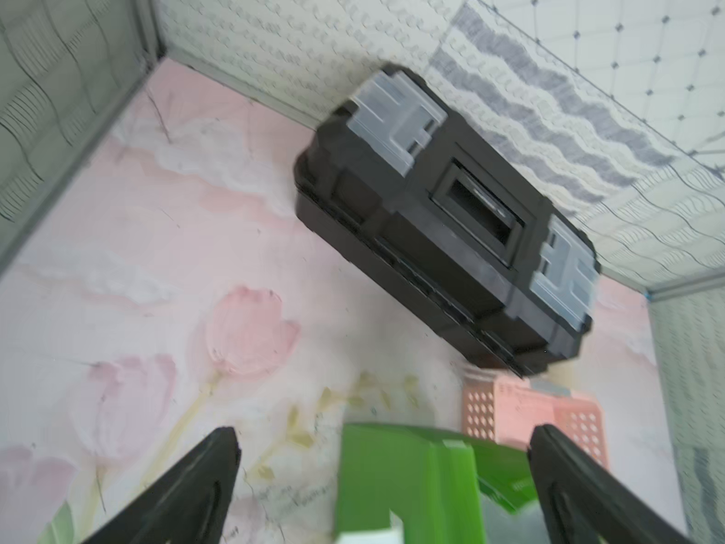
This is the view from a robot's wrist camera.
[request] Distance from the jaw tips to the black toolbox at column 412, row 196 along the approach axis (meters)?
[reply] 0.281 meters
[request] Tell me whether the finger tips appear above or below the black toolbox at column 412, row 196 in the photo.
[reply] below
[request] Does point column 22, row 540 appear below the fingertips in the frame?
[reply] yes
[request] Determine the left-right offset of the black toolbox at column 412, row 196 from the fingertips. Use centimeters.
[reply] right: 3.2 centimeters
